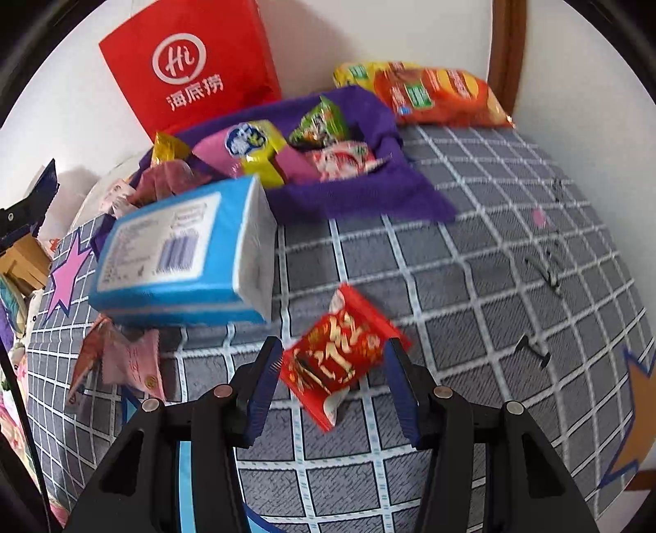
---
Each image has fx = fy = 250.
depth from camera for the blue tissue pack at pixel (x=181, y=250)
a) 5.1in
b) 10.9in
a)

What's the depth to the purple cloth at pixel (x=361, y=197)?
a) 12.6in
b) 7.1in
b)

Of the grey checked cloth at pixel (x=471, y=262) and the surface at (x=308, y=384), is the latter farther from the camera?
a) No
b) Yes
a)

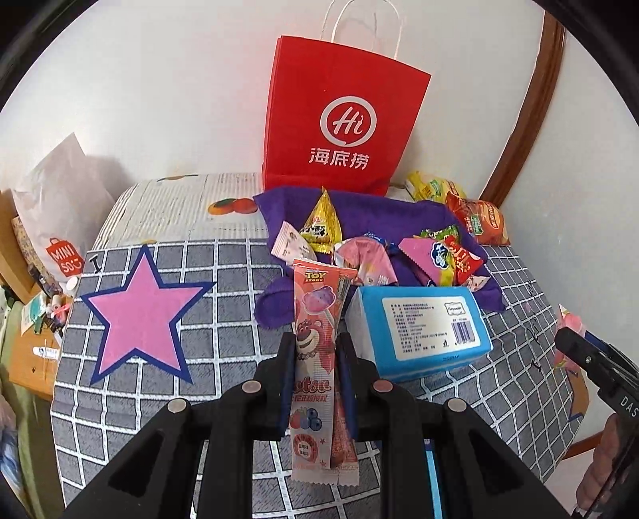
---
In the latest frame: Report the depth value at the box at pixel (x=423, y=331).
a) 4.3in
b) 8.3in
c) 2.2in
b)

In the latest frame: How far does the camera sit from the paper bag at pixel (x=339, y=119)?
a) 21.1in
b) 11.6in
b)

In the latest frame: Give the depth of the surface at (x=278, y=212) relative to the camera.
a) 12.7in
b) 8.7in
a)

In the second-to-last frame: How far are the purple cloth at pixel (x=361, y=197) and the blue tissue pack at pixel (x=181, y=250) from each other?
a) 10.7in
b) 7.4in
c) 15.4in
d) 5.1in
d)

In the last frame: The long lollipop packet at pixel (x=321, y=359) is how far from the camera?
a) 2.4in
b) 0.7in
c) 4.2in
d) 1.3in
c)

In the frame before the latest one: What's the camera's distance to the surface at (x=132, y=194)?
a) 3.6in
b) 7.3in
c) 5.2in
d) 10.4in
b)

